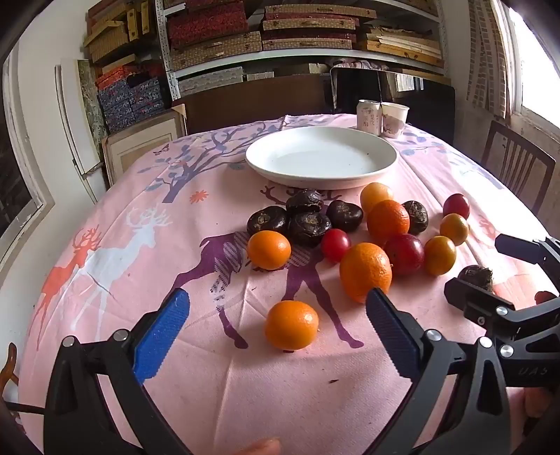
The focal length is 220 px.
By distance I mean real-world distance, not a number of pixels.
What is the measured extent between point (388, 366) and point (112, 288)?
11.11 inches

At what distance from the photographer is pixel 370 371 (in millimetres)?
114

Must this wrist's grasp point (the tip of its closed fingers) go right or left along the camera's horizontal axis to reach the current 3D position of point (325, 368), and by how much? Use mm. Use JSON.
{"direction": "right", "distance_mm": 33}

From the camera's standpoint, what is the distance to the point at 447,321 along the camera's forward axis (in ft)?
0.41

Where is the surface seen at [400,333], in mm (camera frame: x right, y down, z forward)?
(50, 42, 69)

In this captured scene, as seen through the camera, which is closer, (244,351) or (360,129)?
(244,351)

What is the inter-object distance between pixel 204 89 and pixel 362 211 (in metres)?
1.26

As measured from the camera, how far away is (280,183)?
0.29 m

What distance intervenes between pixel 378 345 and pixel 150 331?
0.476ft

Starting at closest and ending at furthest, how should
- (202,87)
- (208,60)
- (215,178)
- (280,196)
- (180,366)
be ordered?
(180,366) → (280,196) → (215,178) → (208,60) → (202,87)

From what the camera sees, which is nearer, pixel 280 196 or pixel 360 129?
pixel 280 196

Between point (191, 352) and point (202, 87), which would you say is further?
point (202, 87)

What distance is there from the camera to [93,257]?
0.23 m

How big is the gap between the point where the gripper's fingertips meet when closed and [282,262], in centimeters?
6.0

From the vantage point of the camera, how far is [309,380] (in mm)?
118

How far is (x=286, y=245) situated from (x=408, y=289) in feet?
0.39

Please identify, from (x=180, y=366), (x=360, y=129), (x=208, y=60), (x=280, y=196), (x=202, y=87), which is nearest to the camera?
(x=180, y=366)

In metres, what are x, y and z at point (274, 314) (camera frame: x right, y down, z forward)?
(-0.002, 0.054, 0.132)

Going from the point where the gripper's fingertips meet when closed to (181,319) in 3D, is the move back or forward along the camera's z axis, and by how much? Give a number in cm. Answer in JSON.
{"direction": "back", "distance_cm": 3.2}

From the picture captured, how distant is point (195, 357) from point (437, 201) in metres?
0.34

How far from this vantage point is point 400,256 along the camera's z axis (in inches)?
6.20

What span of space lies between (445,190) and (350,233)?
0.20 metres

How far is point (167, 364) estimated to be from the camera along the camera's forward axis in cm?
13.1

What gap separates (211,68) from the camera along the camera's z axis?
96.0cm

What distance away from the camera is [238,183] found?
332 mm

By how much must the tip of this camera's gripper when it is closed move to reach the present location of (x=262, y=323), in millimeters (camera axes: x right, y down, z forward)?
(-11, 39, 28)

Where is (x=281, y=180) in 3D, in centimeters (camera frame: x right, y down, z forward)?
(0.6, -6.5, 27.5)
